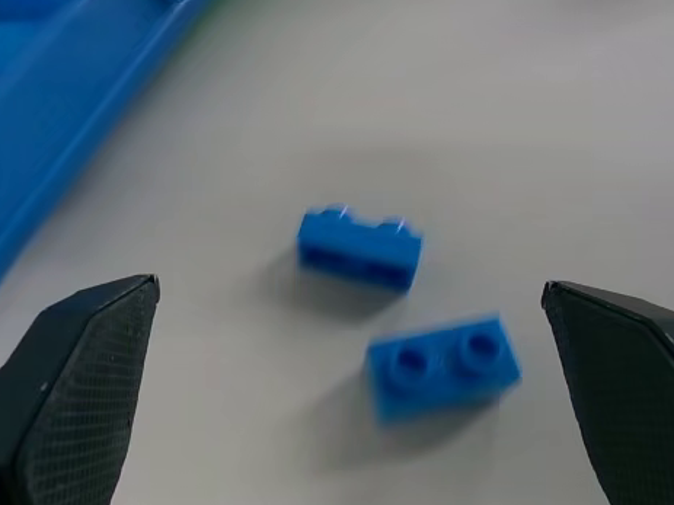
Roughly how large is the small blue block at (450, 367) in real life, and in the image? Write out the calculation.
Actual size: about 3.3 cm
Opposite edges: (372, 385), (512, 353)
Size in the image = sqrt((512 - 372)^2 + (385 - 353)^2) = 144 px
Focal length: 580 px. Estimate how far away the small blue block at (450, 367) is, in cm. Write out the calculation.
Distance from the camera = focal length * actual size / size in the image = 580 * 3.3 / 144 = 13.3 cm
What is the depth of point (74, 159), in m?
0.154
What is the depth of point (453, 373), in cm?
13.2
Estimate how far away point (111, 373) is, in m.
0.078
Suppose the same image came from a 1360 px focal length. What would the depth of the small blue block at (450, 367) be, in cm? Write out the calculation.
Distance from the camera = focal length * actual size / size in the image = 1360 * 3.3 / 144 = 31.2 cm
